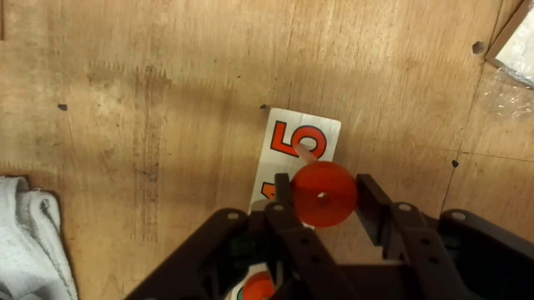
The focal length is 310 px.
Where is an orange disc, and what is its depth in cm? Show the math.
Position in the image: (323, 184)
Opposite edges: (319, 161), (329, 226)
Apparent span = sqrt((329 - 319)^2 + (226 - 161)^2) = 66 px
True span ≈ 3.5 cm
Depth = focal length * true span / apparent span = 310 * 3.5 / 66 = 16.4 cm
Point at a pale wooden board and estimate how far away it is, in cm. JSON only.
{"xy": [278, 161], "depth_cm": 23.5}
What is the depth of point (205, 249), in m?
0.099
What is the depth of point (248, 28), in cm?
21.5
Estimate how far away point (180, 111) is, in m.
0.225
